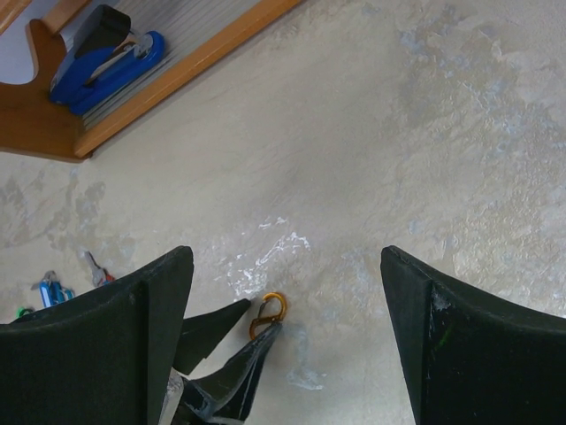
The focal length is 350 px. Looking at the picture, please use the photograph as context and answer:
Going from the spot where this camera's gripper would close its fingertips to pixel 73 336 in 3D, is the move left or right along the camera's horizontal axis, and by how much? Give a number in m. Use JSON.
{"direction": "left", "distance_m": 0.041}

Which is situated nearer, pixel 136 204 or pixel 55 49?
pixel 136 204

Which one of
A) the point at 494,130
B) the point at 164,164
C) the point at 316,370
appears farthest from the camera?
the point at 164,164

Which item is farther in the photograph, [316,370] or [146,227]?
[146,227]

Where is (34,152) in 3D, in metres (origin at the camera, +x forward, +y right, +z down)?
(0.357, -0.265, -0.067)

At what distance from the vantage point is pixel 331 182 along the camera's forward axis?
0.286 metres

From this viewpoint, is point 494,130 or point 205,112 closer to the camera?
point 494,130

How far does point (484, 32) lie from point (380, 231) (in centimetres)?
15.8

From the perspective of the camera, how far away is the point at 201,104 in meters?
0.346

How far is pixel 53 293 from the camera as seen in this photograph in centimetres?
43.1

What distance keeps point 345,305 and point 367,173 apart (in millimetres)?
106

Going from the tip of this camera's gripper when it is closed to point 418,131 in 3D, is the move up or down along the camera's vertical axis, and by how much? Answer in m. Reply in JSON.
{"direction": "up", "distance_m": 0.079}

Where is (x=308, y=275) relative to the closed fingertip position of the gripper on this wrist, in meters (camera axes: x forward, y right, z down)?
(0.143, 0.017, 0.034)

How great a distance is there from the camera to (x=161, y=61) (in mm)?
363

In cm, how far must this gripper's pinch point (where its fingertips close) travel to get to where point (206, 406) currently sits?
10.3

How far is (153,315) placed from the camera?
4.15 inches

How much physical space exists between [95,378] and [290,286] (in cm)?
23.0

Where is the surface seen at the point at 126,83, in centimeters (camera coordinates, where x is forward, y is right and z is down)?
(37.9, -17.9, -14.7)

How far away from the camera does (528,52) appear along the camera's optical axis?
0.229 meters

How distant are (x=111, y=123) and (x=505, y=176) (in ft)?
1.216

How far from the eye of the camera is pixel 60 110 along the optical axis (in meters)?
0.400

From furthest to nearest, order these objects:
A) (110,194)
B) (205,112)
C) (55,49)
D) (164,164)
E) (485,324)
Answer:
(55,49) → (110,194) → (164,164) → (205,112) → (485,324)

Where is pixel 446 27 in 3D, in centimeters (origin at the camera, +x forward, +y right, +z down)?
(25.1, 11.5, -13.9)

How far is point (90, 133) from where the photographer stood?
38.2cm

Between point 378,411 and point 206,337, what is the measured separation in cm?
14.5

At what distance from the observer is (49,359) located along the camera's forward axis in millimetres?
61

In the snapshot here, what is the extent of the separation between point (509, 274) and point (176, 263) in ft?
0.712
